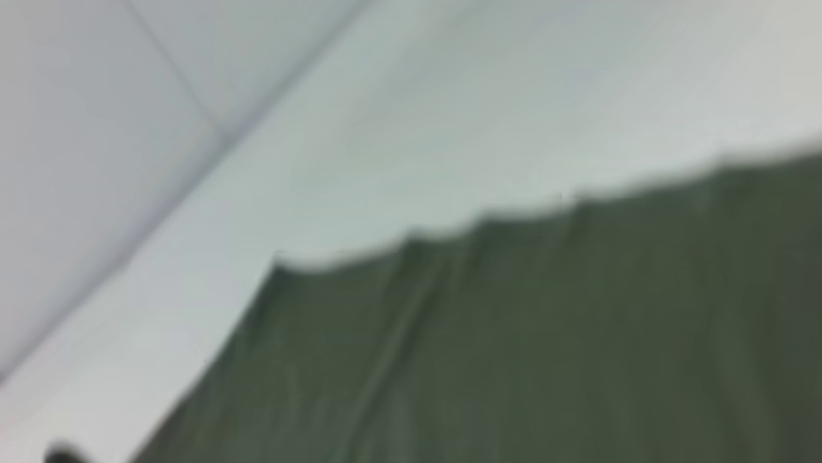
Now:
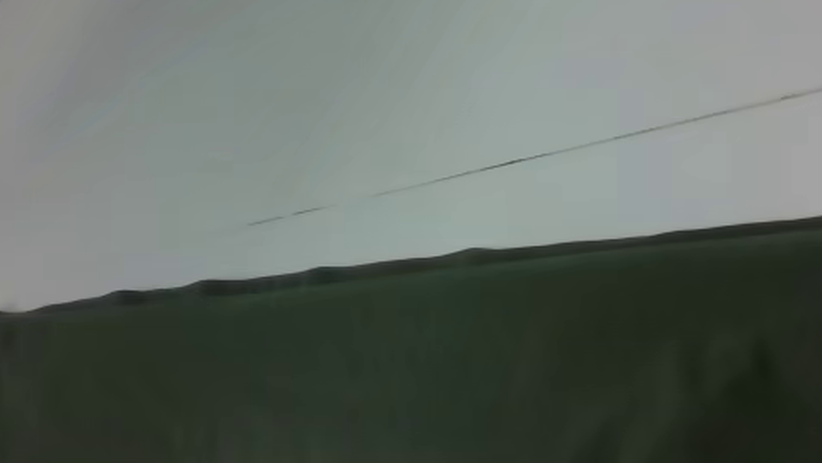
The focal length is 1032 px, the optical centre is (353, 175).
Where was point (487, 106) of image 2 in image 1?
[736, 60]
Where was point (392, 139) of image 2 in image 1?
[655, 88]
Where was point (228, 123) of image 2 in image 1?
[520, 97]
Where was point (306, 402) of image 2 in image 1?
[574, 233]
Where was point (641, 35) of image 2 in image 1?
out of view
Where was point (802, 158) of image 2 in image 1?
out of view
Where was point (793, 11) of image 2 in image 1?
out of view
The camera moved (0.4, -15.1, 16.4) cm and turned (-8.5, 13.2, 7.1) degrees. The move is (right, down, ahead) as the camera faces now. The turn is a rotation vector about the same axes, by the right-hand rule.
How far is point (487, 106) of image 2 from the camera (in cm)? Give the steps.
Same point in image 1: (736, 60)
Lens distortion: small
With the camera's turn undone = (736, 60) rotated by (8.5, -13.2, -7.1) degrees = (464, -120)
Parallax in y = -120 − 106 = -226 px
Pixels from centre = -120 − 175 = -295 px
Depth = (focal length × move down − pixels from centre × move ahead) / parallax = (1032 × (-15.1) − (-295) × 16.4) / (-226) = (-15583.2 − (-4838)) / (-226) = -10745.2 / (-226) = 47.5 cm
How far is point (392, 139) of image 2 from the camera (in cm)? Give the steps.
Same point in image 1: (655, 88)
Lens distortion: small
With the camera's turn undone = (655, 88) rotated by (8.5, -13.2, -7.1) degrees = (391, -85)
Parallax in y = -85 − 139 = -224 px
Pixels from centre = -85 − 175 = -260 px
Depth = (focal length × move down − pixels from centre × move ahead) / parallax = (1032 × (-15.1) − (-260) × 16.4) / (-224) = (-15583.2 − (-4264)) / (-224) = -11319.2 / (-224) = 50.5 cm
